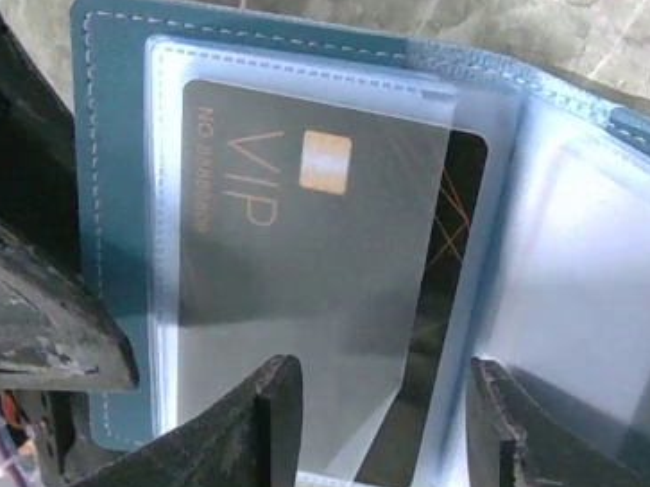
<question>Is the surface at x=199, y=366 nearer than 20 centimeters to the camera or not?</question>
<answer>yes</answer>
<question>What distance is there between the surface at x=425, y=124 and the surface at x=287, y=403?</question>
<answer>5.3 centimeters</answer>
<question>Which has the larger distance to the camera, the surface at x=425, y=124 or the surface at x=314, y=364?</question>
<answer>the surface at x=314, y=364</answer>
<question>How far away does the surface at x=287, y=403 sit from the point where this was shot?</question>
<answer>13.3 centimeters</answer>
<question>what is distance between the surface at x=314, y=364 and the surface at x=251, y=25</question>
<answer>6.7 centimeters</answer>
